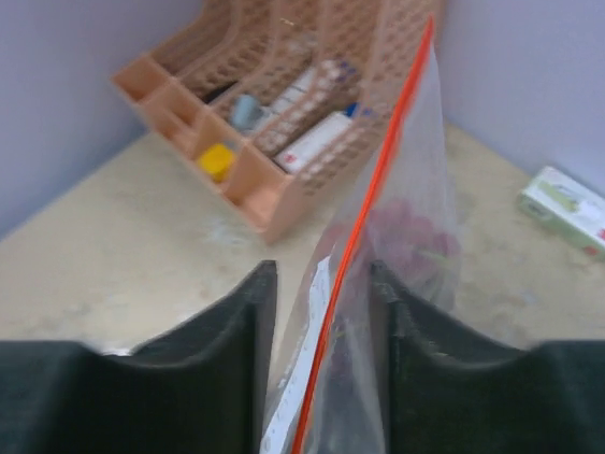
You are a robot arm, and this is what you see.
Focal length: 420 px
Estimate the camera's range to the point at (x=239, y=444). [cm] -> 8.3
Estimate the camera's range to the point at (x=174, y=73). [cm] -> 66.5
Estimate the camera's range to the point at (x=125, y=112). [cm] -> 67.0
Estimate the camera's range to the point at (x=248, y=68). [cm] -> 65.0
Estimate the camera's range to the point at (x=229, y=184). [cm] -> 54.5
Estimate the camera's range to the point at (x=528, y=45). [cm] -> 43.2
